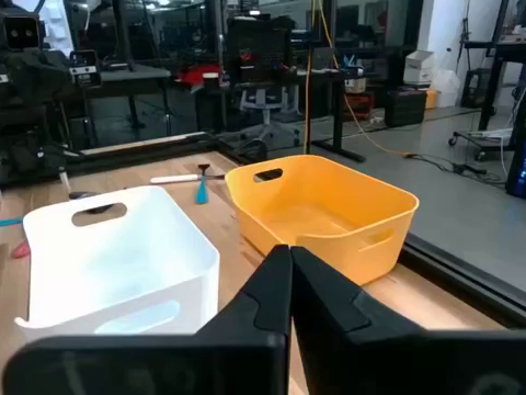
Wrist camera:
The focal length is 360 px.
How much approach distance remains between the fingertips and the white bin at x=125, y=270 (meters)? Roughly 0.240 m
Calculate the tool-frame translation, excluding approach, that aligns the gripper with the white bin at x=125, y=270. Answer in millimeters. 158 mm left / 154 mm down
